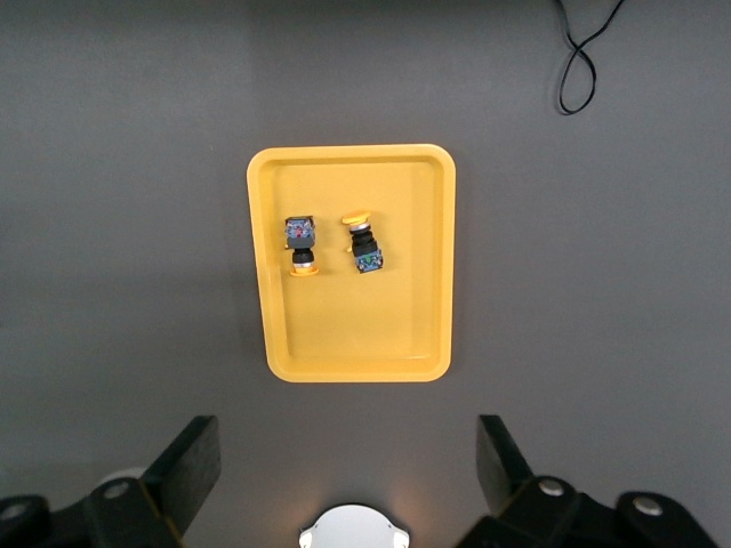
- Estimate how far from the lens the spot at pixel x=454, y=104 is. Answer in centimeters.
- 55.7 cm
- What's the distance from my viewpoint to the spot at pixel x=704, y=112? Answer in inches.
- 21.5 in
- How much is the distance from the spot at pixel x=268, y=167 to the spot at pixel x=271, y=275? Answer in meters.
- 0.147 m
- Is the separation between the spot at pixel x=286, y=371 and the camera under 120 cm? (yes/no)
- Yes
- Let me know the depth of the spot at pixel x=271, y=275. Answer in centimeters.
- 61.4 cm
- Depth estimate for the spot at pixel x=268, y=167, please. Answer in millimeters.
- 575 mm
